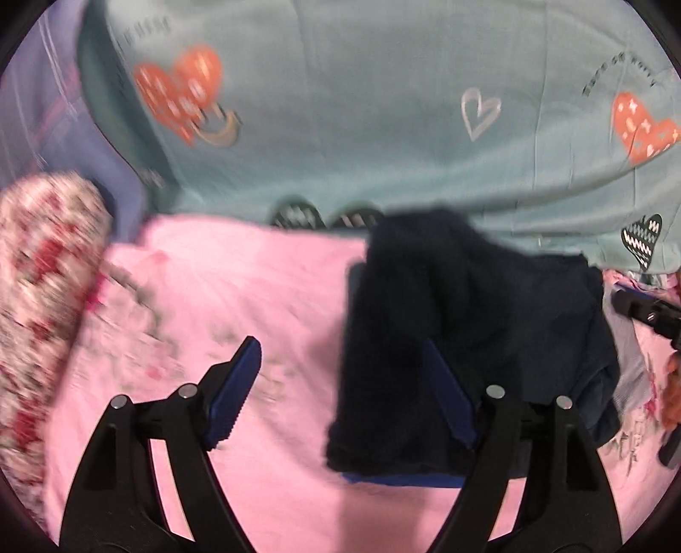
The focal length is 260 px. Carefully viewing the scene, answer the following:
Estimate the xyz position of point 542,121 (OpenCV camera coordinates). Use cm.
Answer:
(21.4, -15.7, 18.1)

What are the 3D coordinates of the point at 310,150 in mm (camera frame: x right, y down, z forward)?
(-34, -137, 277)

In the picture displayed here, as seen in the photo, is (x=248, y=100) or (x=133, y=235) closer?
(x=248, y=100)

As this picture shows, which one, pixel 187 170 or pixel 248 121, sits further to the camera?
pixel 187 170

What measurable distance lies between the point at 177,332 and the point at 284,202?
209mm

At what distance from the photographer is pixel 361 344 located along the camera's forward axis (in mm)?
140

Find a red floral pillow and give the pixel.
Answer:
(38,272)

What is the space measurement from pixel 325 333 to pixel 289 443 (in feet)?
0.366

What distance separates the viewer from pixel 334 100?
0.224 meters

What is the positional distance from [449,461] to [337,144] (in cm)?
29.6

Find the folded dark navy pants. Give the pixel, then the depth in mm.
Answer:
(460, 340), 127 mm

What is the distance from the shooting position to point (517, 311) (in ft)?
0.407

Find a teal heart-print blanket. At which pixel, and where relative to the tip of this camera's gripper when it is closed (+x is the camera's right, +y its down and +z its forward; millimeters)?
[362,106], offset (22, -198, 94)

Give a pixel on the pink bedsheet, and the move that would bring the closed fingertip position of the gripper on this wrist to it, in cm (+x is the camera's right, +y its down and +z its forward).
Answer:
(238,289), offset (-11.6, -1.2, 15.3)

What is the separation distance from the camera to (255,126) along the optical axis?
258 millimetres

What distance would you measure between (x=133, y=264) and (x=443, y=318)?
1.379 ft

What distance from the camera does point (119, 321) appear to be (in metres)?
0.264

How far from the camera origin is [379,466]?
0.107 metres

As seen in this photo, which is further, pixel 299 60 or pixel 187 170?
pixel 187 170

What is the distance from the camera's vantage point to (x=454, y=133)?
22.5cm

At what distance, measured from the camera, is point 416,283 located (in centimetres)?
13.9
